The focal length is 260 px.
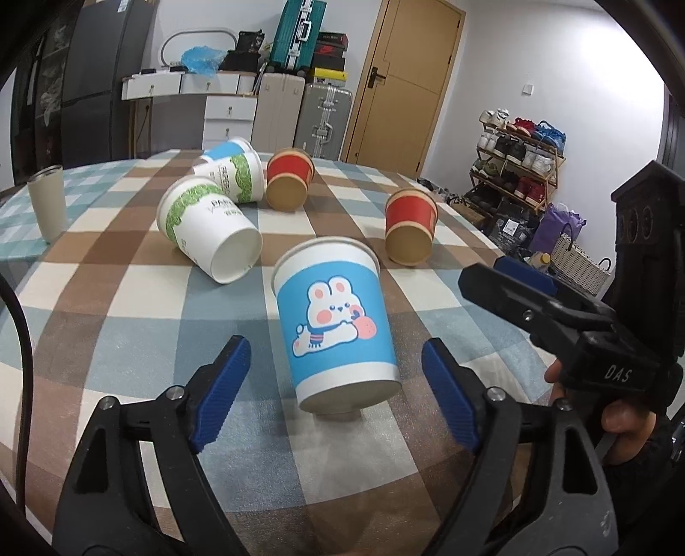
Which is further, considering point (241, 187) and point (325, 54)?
point (325, 54)

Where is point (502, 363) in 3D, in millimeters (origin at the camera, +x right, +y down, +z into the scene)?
(152, 86, 194)

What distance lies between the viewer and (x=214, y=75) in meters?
1.205

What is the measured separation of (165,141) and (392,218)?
2.203 m

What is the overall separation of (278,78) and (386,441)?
6.106ft

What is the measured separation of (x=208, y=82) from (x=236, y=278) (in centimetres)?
172.6

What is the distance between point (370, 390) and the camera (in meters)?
0.112

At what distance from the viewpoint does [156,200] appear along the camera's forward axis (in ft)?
0.952

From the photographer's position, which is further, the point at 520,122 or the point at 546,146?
the point at 520,122

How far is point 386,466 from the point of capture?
113 millimetres

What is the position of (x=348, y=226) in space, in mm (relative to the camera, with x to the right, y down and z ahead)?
(16, -55, 341)

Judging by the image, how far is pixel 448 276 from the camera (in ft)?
0.967

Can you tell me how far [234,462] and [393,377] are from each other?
92 mm

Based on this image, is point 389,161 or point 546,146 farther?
point 389,161

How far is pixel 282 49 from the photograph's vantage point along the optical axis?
1.263 meters

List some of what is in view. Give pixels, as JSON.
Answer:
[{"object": "grey tumbler", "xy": [47, 201]}]

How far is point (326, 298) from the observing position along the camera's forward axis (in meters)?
0.129

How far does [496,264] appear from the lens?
0.633ft
